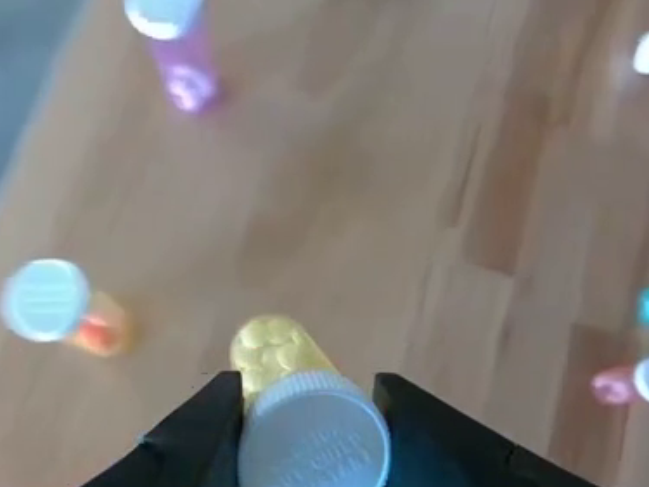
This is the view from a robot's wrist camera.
you're the gripper. is the pink bottle at pixel x=180, y=12 less than 40 cm from your fingertips? Format: JSON Answer: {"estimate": true}
you're the gripper. is the white cap at pixel x=315, y=444 less than 1.2 cm from your fingertips? Format: JSON Answer: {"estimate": false}
